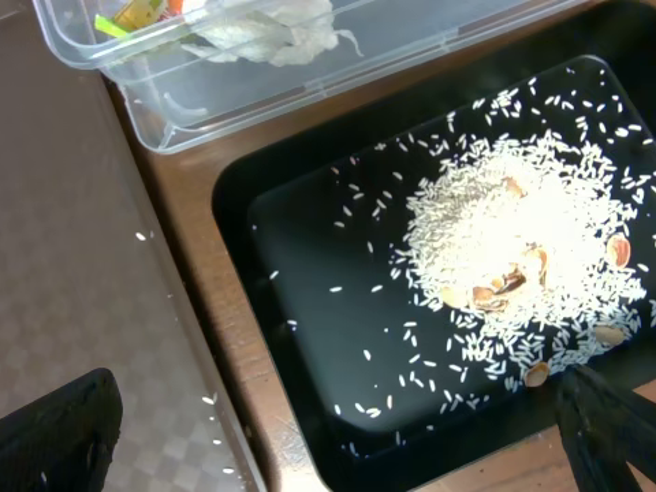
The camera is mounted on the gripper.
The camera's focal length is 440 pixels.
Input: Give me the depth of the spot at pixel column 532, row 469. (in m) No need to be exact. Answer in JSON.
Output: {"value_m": 0.24}
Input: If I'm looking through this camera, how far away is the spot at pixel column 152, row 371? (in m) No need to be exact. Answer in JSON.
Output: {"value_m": 0.26}
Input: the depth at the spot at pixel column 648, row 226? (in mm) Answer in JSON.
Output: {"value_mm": 257}
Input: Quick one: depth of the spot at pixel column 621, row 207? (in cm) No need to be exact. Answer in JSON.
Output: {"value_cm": 26}
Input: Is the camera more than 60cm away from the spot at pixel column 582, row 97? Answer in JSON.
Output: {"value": false}
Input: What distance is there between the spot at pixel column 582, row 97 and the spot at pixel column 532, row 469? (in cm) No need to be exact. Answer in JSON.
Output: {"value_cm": 22}
